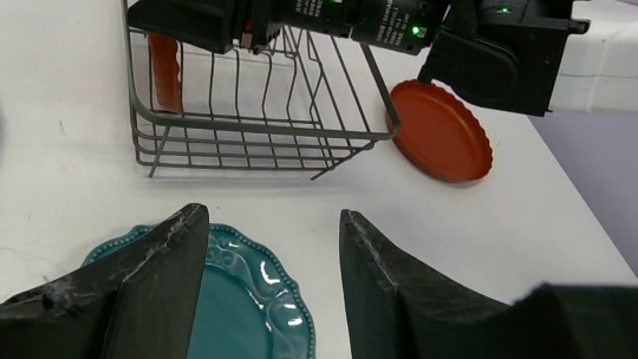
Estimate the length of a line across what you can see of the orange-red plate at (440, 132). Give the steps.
Physical size: about 17.1 cm
Edges: (392, 88), (481, 177)
Apparent size = sqrt((481 - 392)^2 + (177 - 88)^2) = 126 px
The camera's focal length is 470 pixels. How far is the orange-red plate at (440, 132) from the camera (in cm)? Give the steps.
Distance from the camera = focal length * physical size / apparent size = 470 * 17.1 / 126 = 63.8 cm
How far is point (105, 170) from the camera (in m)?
0.413
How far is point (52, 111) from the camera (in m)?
0.423
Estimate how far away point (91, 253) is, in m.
0.347
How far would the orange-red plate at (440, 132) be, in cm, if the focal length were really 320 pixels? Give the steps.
Distance from the camera = focal length * physical size / apparent size = 320 * 17.1 / 126 = 43.4 cm
